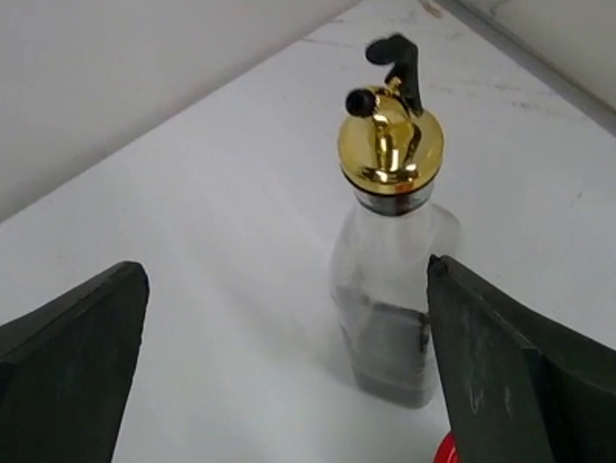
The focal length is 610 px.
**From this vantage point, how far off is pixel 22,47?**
18 in

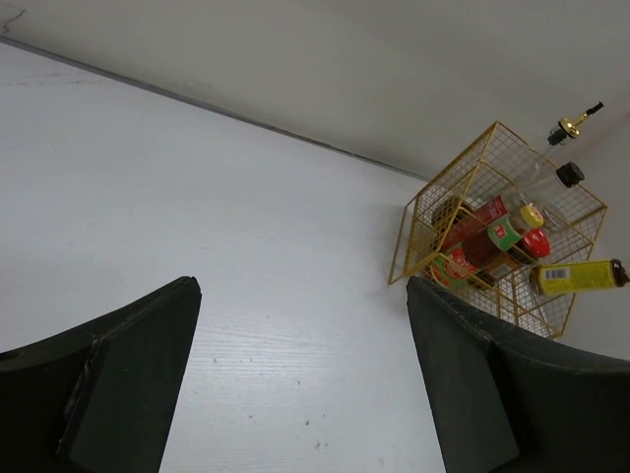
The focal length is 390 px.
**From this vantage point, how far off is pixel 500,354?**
3 in

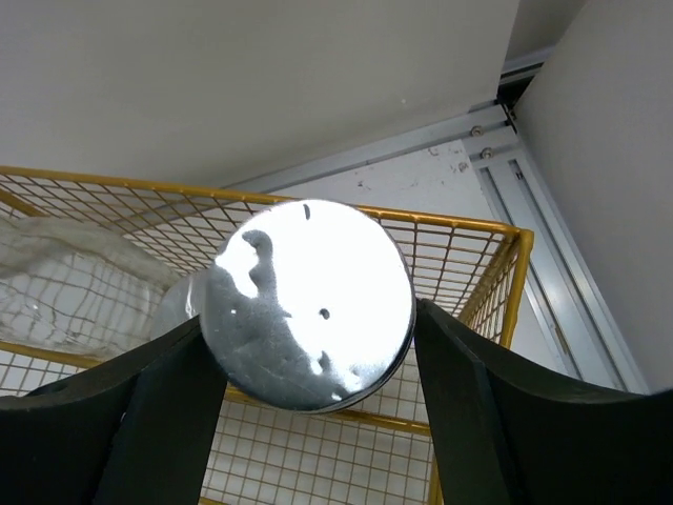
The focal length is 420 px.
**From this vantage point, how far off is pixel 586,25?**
14 in

